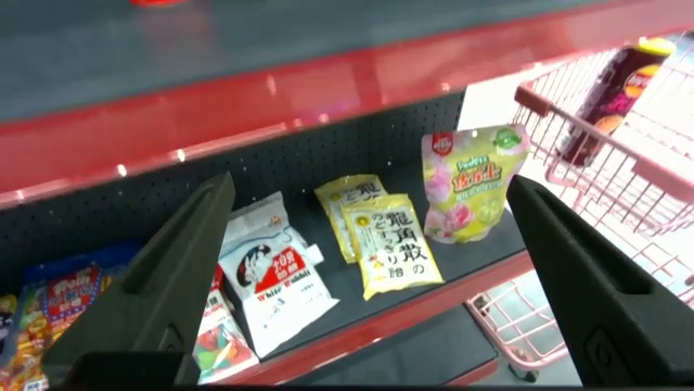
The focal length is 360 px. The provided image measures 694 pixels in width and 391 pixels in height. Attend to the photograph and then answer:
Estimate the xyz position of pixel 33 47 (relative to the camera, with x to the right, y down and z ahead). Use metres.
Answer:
(-0.227, -0.112, 0.256)

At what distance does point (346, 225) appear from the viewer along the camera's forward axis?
634 mm

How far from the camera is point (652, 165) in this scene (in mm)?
461

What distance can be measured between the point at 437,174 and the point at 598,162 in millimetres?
315

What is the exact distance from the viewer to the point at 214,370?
0.480 meters

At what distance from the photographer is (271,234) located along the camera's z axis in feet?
1.917

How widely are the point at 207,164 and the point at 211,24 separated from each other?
14.08 inches

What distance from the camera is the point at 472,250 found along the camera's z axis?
2.019 feet

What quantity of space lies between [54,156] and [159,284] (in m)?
0.165

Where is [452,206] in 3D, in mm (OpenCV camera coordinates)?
(172, 8, 575)

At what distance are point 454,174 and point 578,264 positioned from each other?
1.565 feet

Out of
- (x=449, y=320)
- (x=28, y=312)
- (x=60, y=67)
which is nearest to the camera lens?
(x=60, y=67)

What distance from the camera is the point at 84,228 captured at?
0.575 metres

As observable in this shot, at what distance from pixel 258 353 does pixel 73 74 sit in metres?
0.410

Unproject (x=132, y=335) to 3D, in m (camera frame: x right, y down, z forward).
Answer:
(-0.042, 0.026, 0.069)

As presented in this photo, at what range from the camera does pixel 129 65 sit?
21.8cm

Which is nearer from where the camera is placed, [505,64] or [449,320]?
[505,64]

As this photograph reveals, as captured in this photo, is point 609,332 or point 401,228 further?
point 401,228

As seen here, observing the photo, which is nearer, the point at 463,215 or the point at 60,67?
the point at 60,67

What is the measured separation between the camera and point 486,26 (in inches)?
9.94

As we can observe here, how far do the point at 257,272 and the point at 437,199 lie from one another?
304 millimetres

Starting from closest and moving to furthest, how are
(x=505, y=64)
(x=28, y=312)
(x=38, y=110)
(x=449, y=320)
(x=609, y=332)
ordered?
(x=609, y=332), (x=38, y=110), (x=505, y=64), (x=28, y=312), (x=449, y=320)

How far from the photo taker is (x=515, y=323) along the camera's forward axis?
3.375 feet
